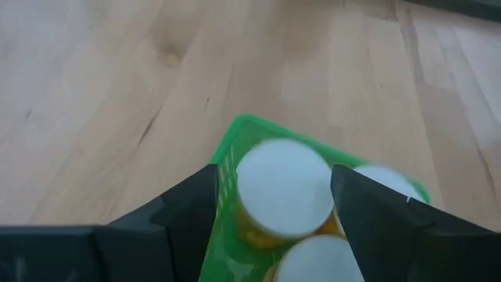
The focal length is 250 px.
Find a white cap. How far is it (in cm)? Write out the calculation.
Location: (282, 169)
Edge pixels: (281, 138), (288, 237)
Span in the image = √((288 − 281)² + (237 − 138)²) = 99 px
Physical span ≈ 4.6 cm
Depth = focal length × physical span / span in the image = 250 × 4.6 / 99 = 11.6 cm
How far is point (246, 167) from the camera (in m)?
0.12
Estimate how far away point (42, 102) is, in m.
0.20
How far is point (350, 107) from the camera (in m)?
0.24
